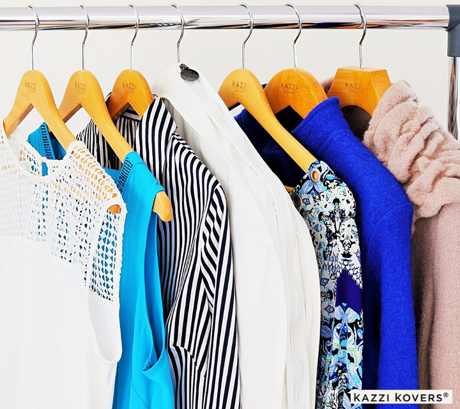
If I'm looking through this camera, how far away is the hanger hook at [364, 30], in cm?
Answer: 115.0 cm
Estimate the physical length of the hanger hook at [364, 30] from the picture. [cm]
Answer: 8.9 cm
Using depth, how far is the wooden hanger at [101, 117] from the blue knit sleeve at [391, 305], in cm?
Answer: 45.3 cm
